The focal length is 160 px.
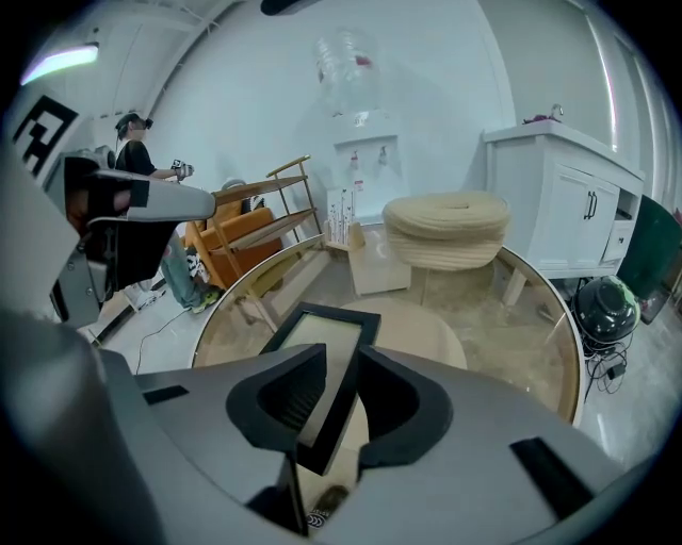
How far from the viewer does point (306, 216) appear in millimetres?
941

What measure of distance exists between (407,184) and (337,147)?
1.000 feet

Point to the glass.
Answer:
(512,318)

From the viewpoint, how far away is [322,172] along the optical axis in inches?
39.29

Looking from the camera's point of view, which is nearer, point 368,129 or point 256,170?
point 368,129

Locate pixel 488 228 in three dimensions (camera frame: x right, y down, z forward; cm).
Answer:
(19.8, -5.1, 17.0)

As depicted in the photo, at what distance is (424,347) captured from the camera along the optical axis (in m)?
0.373

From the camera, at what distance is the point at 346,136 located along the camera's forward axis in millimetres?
496

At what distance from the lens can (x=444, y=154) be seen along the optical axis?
2.276 ft

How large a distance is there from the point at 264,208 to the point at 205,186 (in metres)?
1.026

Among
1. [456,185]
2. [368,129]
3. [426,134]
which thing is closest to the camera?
[368,129]

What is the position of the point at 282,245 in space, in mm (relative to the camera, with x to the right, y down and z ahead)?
(-520, -188, 1377)

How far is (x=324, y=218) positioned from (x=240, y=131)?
1064 millimetres

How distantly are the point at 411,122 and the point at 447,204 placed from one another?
2.698ft

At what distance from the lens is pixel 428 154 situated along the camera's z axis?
726 mm

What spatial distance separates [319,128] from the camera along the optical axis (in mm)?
837

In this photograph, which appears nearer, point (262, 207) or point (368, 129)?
point (368, 129)

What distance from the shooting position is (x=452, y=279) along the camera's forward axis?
32.10 inches
